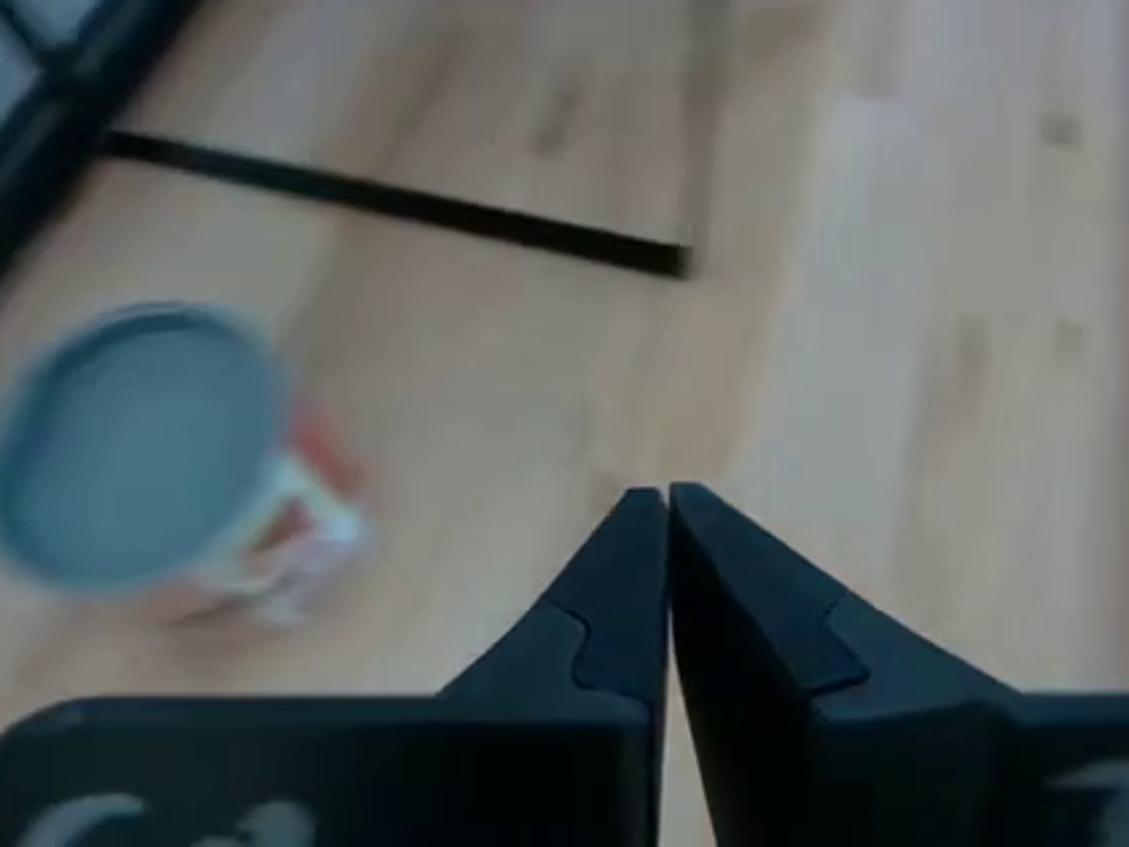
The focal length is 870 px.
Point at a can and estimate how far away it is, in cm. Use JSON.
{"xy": [170, 474], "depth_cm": 18.2}
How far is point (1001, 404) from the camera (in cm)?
23.0
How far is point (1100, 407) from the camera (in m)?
0.228
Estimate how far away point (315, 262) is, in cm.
26.3
